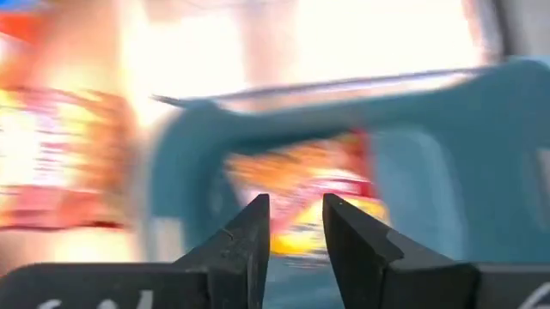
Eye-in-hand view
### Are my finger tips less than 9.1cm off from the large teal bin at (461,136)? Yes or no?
no

